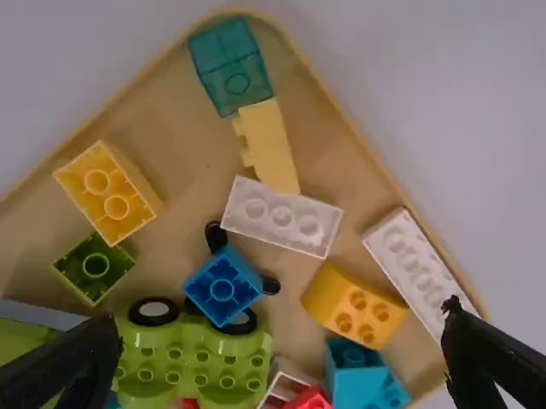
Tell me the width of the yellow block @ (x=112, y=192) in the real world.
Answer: 0.049 metres
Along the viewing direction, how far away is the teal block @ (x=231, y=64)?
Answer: 0.162 metres
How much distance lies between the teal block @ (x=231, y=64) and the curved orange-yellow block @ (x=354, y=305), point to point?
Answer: 0.150 metres
